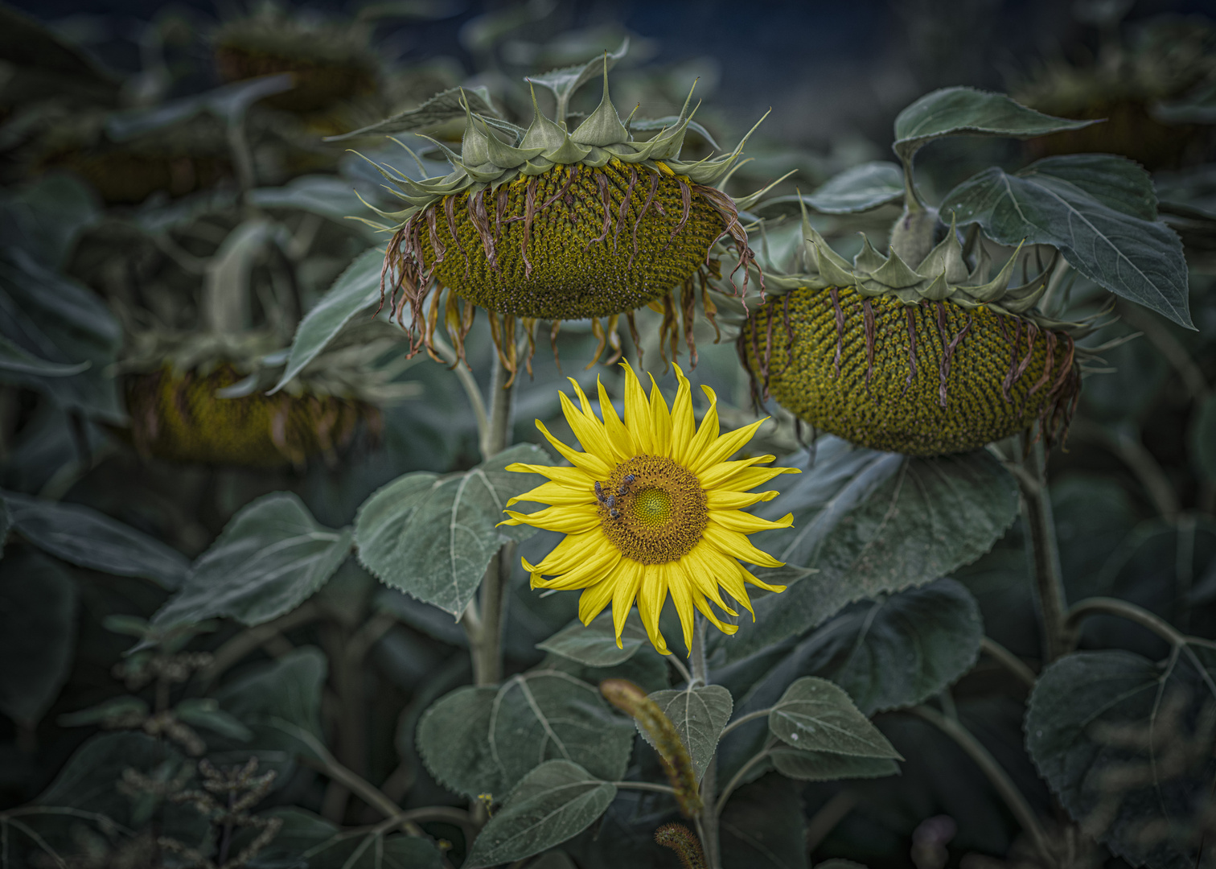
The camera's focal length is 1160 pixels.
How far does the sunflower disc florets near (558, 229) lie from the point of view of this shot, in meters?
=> 0.582
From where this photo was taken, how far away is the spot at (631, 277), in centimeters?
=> 61.2
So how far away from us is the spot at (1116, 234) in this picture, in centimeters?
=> 64.6
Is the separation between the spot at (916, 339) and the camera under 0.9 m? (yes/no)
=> yes
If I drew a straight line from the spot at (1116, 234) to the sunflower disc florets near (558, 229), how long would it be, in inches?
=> 12.4
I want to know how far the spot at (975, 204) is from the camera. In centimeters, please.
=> 67.3
